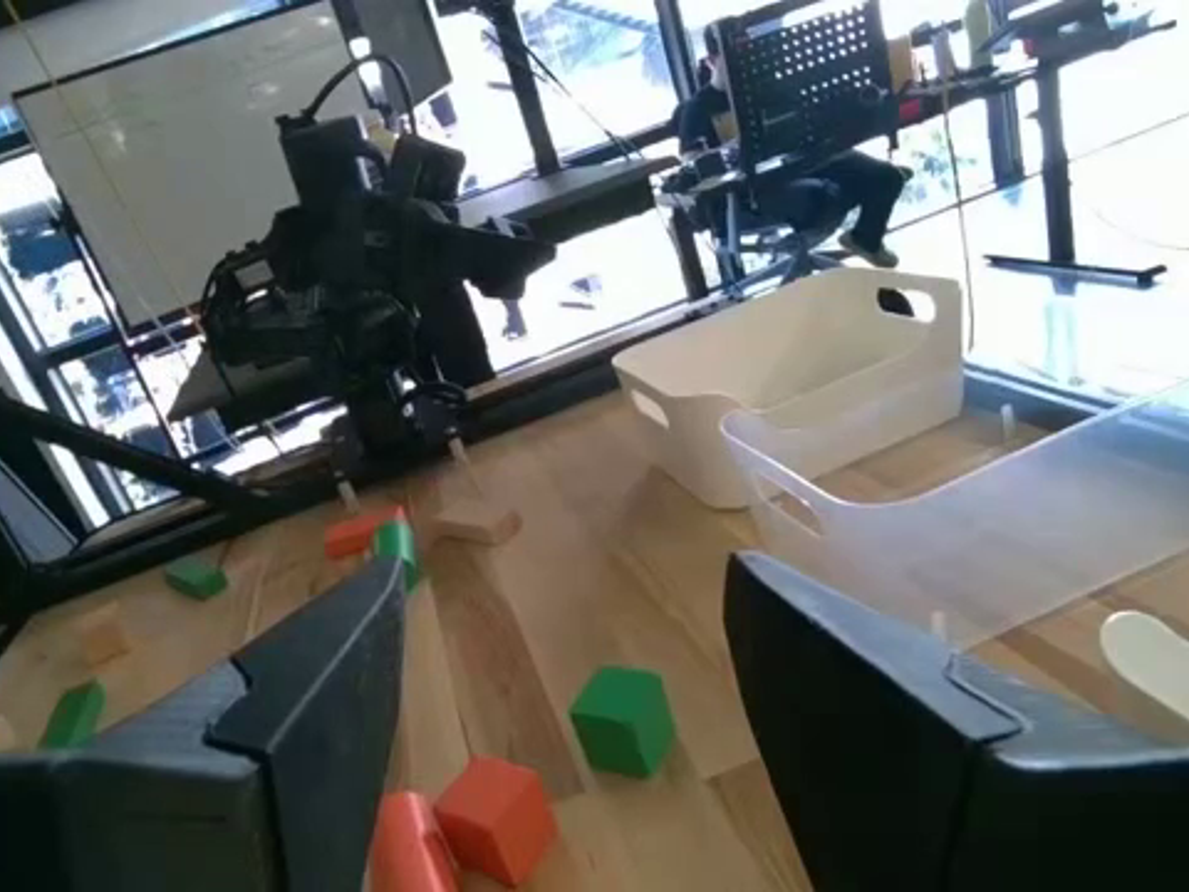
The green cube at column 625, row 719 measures 40 millimetres across.
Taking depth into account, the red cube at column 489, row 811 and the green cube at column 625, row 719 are 63 millimetres apart.
